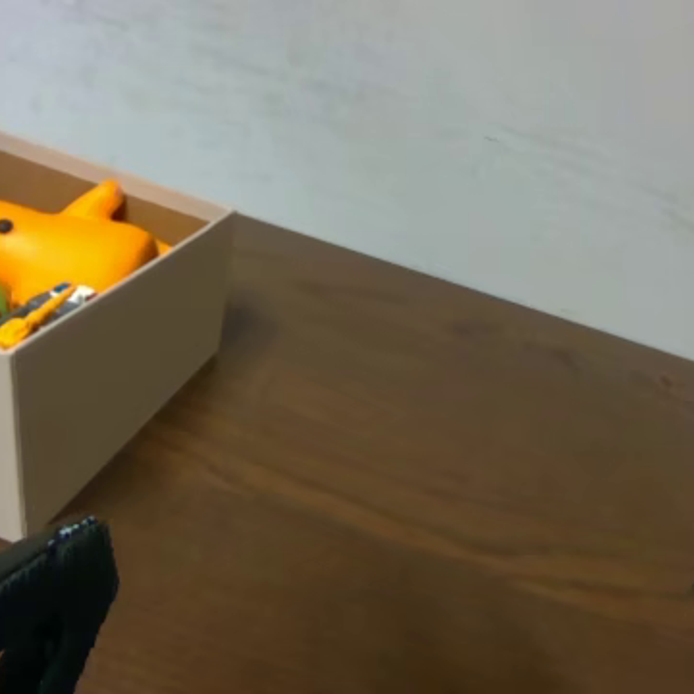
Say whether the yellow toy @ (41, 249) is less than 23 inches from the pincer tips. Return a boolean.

true

